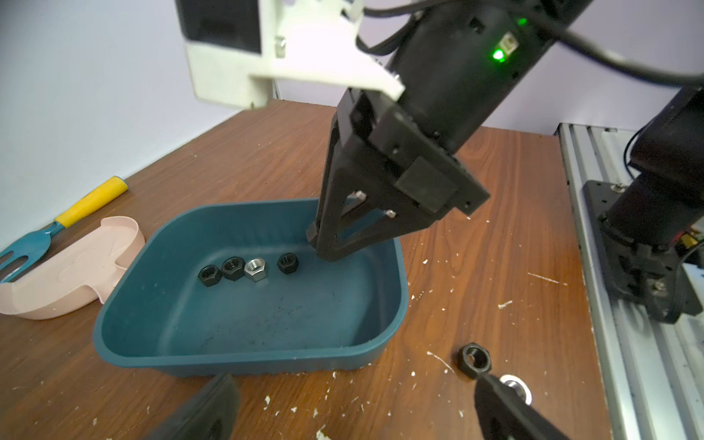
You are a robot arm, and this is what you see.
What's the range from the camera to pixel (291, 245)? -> 31.4 cm
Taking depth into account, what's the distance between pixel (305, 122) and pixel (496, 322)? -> 53.0 cm
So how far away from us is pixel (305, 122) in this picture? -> 57.4 cm
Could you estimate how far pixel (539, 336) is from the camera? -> 23.1 cm
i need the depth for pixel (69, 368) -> 23.4 cm
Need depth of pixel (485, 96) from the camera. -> 10.8 cm
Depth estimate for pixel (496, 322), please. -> 24.2 cm
